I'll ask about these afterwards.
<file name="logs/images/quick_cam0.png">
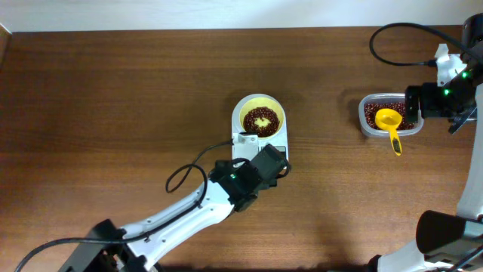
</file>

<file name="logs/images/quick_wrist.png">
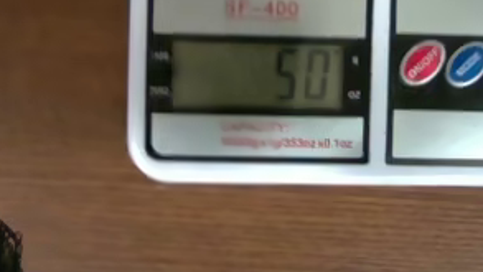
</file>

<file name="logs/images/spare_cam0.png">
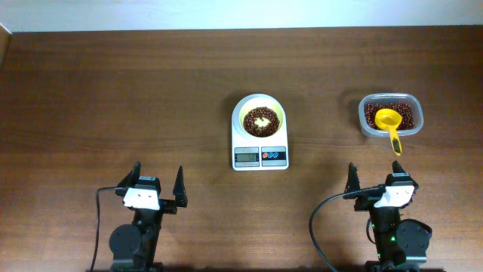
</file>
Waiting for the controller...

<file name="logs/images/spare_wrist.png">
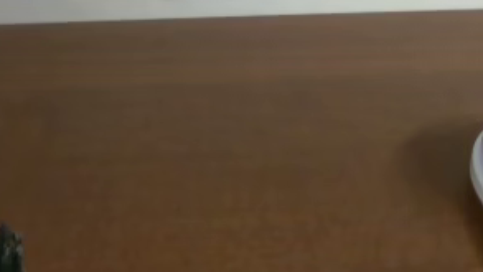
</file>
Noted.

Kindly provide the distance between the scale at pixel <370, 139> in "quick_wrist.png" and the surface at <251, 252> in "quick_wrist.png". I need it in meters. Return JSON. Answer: {"estimate_m": 0.054}
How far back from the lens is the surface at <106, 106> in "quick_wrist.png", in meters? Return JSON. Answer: {"estimate_m": 0.182}
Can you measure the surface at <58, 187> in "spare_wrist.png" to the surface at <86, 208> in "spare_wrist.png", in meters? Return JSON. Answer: {"estimate_m": 0.033}
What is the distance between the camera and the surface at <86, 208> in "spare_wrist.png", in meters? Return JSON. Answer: {"estimate_m": 0.364}
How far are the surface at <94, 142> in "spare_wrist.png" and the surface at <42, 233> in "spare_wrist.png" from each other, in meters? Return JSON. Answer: {"estimate_m": 0.094}
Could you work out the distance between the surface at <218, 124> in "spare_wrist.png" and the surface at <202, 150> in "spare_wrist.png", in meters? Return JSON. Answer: {"estimate_m": 0.037}
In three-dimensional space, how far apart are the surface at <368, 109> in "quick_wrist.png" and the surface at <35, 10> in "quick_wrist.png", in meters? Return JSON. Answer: {"estimate_m": 0.116}
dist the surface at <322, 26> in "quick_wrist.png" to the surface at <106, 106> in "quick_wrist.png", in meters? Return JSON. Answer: {"estimate_m": 0.076}
